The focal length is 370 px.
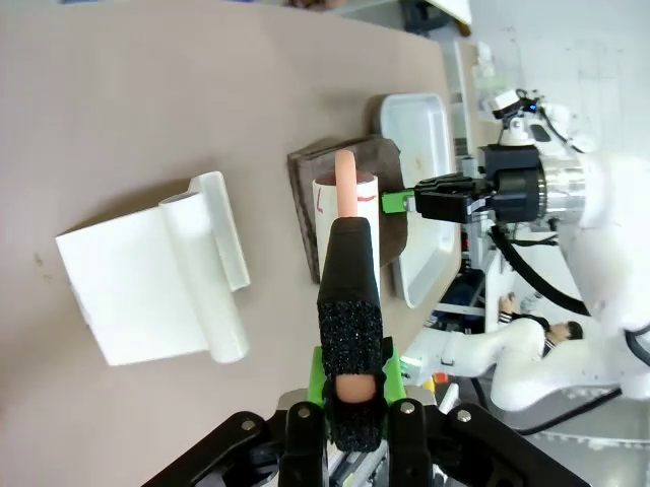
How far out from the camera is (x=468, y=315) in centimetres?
217.9

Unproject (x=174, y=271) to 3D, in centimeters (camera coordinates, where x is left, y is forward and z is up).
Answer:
(9.3, 21.5, -1.4)

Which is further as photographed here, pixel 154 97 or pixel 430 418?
pixel 154 97

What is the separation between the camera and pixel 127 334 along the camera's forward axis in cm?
22.4

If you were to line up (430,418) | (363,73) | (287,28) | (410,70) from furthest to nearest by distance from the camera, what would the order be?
(410,70) → (363,73) → (287,28) → (430,418)

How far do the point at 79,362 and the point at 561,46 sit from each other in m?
3.720

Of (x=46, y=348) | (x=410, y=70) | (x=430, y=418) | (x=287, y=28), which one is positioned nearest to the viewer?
(x=430, y=418)

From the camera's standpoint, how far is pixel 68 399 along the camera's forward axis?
0.204 meters

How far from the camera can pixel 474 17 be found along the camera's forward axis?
2779mm

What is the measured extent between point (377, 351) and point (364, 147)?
315mm

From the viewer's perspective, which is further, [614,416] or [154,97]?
[614,416]

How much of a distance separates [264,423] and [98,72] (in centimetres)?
25.4

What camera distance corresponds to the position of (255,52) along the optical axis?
32.7 centimetres

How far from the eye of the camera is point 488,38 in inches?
110.37

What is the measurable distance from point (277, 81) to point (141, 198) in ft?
0.636

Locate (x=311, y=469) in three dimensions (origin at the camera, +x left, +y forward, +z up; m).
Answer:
(0.003, 0.076, -0.052)

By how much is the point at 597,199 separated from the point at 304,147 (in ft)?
1.090

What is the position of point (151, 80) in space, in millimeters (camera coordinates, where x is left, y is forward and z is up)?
(135, 244, 131)

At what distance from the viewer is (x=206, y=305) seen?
210 millimetres

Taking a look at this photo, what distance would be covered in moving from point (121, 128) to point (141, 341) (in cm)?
15.3

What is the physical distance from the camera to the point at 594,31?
2.190 meters

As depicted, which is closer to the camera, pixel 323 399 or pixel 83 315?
pixel 323 399

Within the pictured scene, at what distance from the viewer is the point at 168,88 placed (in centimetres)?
25.7
